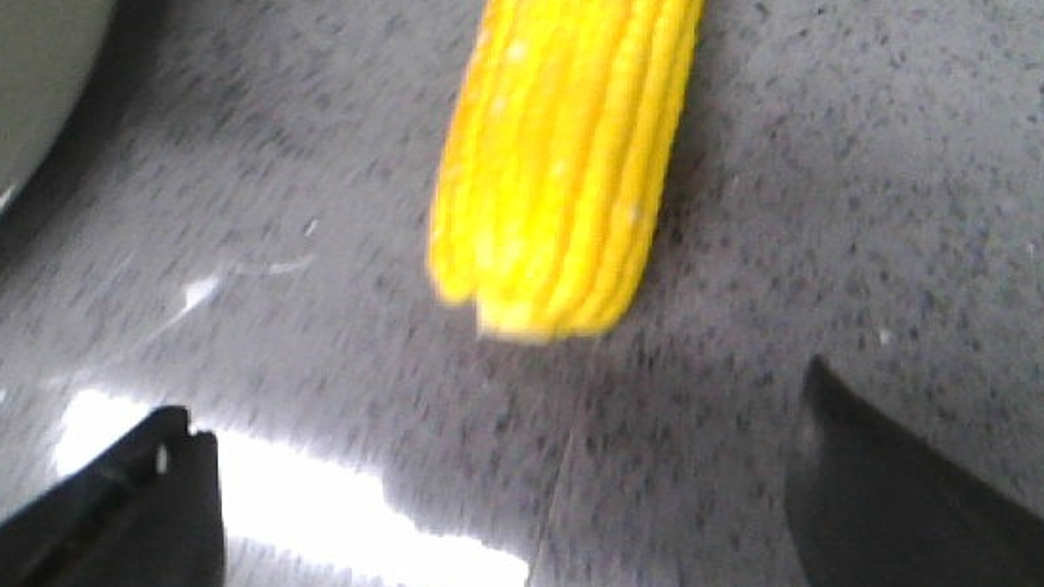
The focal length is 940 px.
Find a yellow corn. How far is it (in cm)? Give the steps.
Location: (566, 117)
Edge pixels: (483, 23), (690, 70)
Apparent size = √((690 - 483)² + (70 - 23)²) = 212 px
True size ≈ 4.8 cm
Distance = focal length · true size / apparent size = 940 · 4.8 / 212 = 21.3 cm
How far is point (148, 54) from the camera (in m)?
0.26
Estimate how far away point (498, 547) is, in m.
0.23
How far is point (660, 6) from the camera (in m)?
0.21
